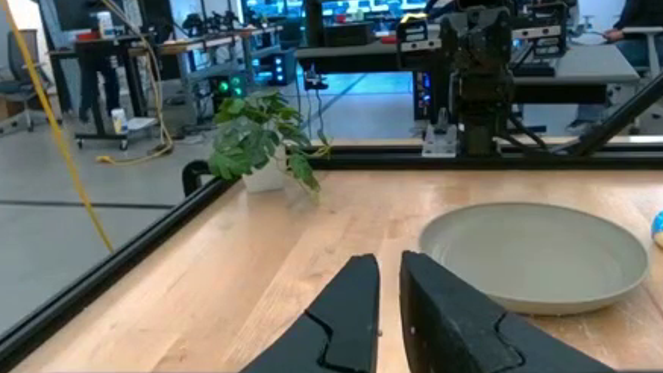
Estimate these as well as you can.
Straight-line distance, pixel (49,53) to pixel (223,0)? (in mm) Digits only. 1750
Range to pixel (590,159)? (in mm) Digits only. 675
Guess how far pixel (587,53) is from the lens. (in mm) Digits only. 1237
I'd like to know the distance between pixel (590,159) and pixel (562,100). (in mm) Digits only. 409
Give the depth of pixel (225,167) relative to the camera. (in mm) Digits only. 647
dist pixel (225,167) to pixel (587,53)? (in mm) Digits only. 1040
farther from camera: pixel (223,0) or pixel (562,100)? pixel (223,0)
